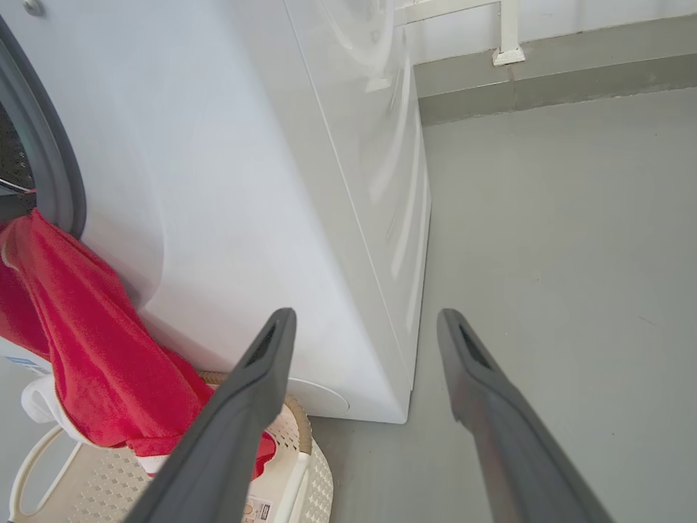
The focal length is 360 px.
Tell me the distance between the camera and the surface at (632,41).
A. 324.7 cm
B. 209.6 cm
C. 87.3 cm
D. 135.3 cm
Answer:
C
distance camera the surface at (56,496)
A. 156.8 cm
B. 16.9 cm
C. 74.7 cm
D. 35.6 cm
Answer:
D
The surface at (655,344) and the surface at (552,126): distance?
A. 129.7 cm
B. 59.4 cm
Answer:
B
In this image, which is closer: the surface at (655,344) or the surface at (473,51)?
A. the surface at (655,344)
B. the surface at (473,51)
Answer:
A
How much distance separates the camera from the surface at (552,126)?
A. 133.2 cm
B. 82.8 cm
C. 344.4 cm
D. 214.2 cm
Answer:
B
